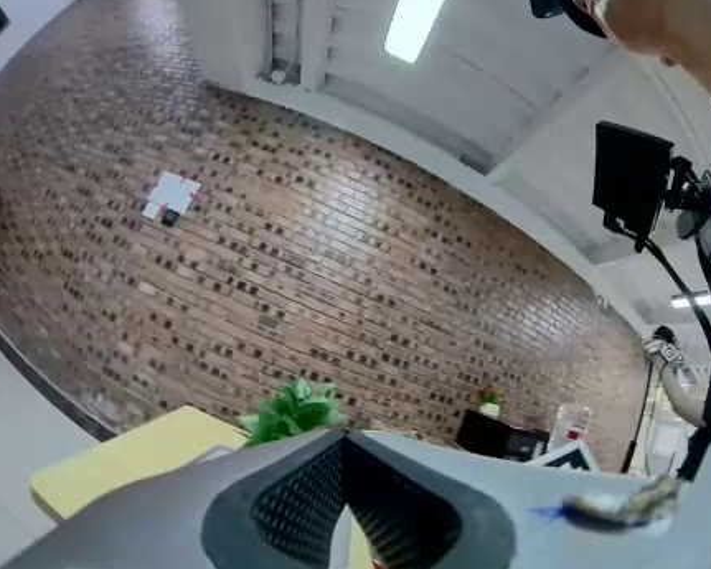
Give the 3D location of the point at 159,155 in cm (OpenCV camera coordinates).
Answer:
(-131.8, -89.0, 136.5)

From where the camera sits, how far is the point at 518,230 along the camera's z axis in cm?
180.6

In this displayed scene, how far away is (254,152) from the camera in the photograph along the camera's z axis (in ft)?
4.912

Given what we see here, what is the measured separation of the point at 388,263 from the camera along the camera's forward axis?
152.8 centimetres

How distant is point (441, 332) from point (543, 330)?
100.2cm

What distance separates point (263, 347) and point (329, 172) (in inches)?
45.42

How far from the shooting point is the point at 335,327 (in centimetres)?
139.7

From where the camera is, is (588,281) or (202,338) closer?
(202,338)

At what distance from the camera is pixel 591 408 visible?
1.725 metres

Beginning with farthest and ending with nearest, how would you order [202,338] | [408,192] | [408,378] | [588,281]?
[588,281], [408,192], [408,378], [202,338]

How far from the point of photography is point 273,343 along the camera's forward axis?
131.2cm

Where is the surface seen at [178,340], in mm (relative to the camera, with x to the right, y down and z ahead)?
(-985, 293, 1207)

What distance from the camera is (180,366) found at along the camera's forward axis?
1182 mm

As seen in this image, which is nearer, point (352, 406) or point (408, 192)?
point (352, 406)

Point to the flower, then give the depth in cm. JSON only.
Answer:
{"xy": [296, 411], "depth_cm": 44.0}

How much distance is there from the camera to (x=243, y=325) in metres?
1.298

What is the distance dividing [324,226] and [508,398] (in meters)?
1.782

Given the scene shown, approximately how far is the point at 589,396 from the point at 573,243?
1.553 meters
